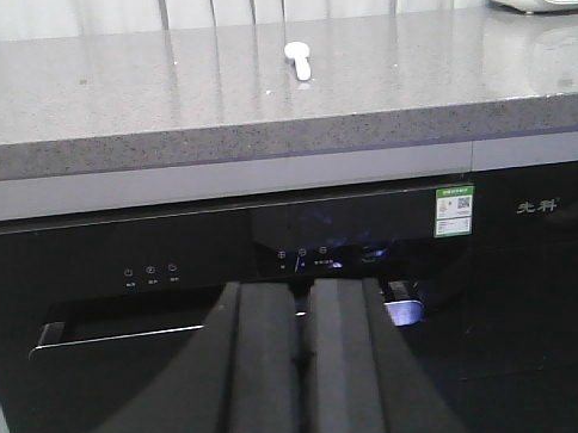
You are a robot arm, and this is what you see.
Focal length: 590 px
(1) Quick one: depth of the spot at x=269, y=234?
a) 45.3 centimetres
b) 30.0 centimetres
c) 68.5 centimetres
Solution: c
(2) Which of the spot at x=226, y=17 and the spot at x=380, y=431 is the camera farther from?
a) the spot at x=380, y=431
b) the spot at x=226, y=17
Solution: b
(3) Which of these is closer to the viewer: the spot at x=24, y=38 or the spot at x=355, y=273?
a) the spot at x=24, y=38
b) the spot at x=355, y=273
Solution: b
(4) How far away does the spot at x=309, y=31 sit from the point where this was shot?
a) 184.0 centimetres
b) 107.2 centimetres
Solution: b
